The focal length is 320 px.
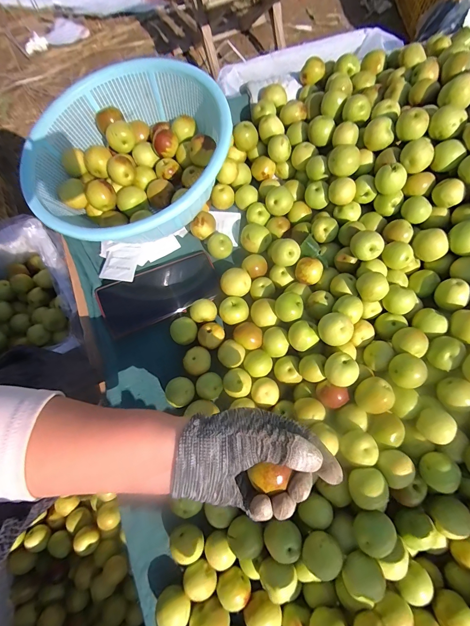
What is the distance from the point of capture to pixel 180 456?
23.0 centimetres

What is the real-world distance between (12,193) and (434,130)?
0.98 metres

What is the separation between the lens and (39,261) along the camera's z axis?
0.67 m

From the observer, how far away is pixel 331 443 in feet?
1.09

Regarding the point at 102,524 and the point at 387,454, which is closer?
the point at 387,454

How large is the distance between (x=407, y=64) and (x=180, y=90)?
0.33 meters

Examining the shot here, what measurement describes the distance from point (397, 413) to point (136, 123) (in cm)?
51.1

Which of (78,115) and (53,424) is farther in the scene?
(78,115)

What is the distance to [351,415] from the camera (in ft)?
1.15

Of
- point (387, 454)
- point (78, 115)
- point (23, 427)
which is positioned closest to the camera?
point (23, 427)

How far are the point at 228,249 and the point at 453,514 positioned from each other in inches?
15.62

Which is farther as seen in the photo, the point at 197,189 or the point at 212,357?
the point at 212,357

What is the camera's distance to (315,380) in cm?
37.2

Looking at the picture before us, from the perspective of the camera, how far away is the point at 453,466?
0.31 metres

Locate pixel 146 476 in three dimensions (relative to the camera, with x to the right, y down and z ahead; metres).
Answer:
(-0.067, 0.123, 0.238)

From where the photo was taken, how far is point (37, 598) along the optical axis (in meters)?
0.48

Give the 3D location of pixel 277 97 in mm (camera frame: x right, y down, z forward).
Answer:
(66, -337, 492)

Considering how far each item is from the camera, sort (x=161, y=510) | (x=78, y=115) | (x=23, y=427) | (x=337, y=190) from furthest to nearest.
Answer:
(x=78, y=115) → (x=337, y=190) → (x=161, y=510) → (x=23, y=427)

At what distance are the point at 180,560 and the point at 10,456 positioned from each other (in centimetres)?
21.3

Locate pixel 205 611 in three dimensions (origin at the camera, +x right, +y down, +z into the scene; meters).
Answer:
(-0.030, 0.304, 0.321)

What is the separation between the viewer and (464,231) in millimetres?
369

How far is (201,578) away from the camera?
1.078 ft

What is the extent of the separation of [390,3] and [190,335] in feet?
4.89
